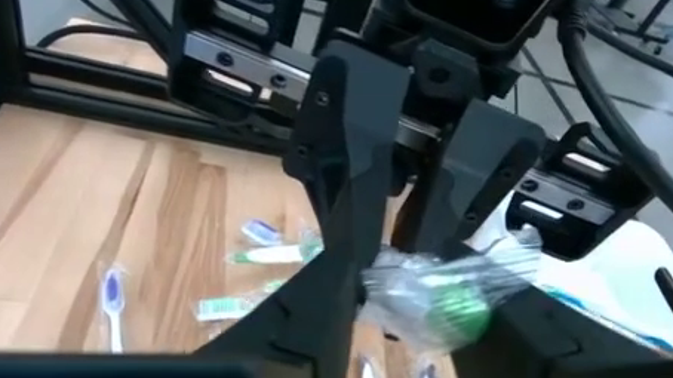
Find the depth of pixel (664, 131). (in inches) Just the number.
126.9

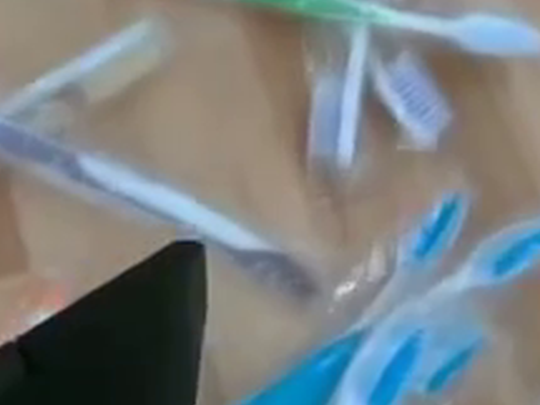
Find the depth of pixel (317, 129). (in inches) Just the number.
10.6

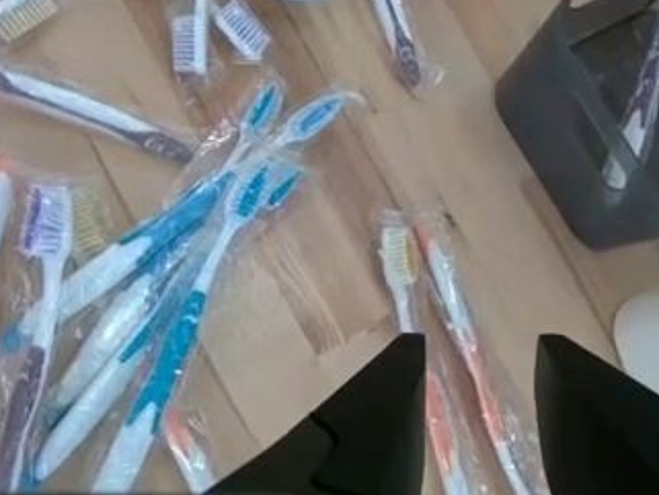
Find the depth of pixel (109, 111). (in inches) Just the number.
12.4

